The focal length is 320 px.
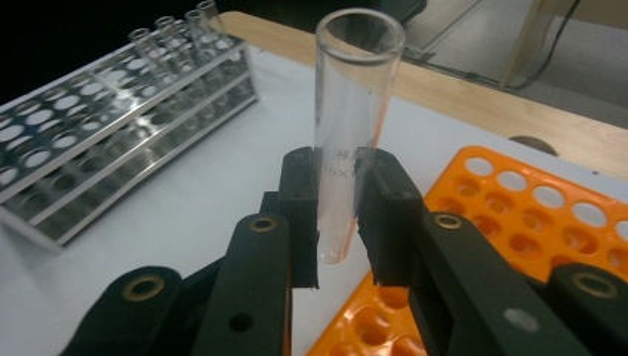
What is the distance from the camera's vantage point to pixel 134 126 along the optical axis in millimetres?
283

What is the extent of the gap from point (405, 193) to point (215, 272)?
0.156 ft

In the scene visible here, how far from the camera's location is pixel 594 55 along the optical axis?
154.8cm

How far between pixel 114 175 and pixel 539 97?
1.63 metres

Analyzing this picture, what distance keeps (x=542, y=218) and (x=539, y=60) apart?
1743 millimetres

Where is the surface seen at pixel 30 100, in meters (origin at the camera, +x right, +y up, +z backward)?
(-0.249, 0.068, -0.281)

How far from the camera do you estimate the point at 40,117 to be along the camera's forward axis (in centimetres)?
26.2

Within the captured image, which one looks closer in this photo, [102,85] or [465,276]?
[465,276]

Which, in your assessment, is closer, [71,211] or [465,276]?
[465,276]

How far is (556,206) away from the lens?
205 millimetres

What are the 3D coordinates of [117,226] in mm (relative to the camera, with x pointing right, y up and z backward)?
(-169, -42, -276)

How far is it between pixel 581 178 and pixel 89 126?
0.40m

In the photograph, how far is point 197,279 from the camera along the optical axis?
0.220 feet

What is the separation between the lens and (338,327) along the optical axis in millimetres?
164

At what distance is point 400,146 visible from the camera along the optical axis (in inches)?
12.20

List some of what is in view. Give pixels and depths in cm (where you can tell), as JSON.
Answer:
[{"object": "orange rack", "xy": [533, 215], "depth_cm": 19.8}, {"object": "clear glass test tube", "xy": [348, 117]}]

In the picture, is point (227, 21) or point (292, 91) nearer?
point (292, 91)

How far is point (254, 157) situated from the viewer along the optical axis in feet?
1.04
